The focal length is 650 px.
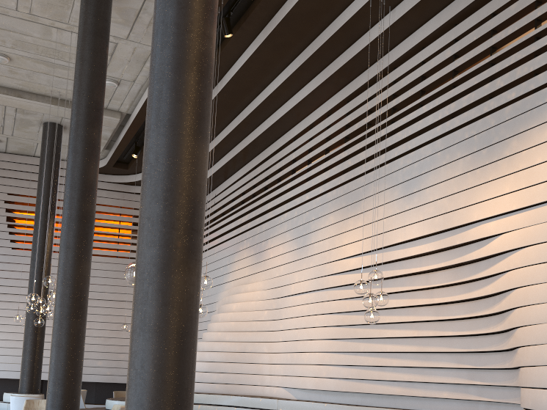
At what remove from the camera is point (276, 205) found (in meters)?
11.2

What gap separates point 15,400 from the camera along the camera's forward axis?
10.1 metres

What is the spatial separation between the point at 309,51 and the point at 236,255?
472 cm

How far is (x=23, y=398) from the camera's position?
10019 mm

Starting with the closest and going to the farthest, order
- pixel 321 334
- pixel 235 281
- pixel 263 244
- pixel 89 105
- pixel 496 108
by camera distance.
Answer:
pixel 496 108
pixel 89 105
pixel 321 334
pixel 263 244
pixel 235 281

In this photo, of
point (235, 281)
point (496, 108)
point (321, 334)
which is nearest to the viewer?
point (496, 108)

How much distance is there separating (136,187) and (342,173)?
8.32 metres

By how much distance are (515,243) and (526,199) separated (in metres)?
0.41

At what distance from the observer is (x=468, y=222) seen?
21.4ft

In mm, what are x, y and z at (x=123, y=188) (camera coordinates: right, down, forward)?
(-3679, -370, 16337)

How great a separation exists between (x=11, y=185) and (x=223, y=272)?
601cm

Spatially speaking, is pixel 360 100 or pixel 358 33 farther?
pixel 360 100

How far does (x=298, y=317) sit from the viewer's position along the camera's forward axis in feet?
32.3

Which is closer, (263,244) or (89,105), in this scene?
(89,105)

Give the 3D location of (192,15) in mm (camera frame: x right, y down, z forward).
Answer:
(-463, -1073, 3939)

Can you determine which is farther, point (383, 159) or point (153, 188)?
point (383, 159)

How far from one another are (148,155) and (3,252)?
13.0 metres

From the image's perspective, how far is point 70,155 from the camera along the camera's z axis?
315 inches

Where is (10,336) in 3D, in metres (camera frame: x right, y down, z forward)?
(-6.17, 3.08, 15.18)

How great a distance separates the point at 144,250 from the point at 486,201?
3904 mm

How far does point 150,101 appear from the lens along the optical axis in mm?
3876

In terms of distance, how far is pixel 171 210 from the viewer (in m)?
3.64

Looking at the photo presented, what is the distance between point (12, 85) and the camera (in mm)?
12075
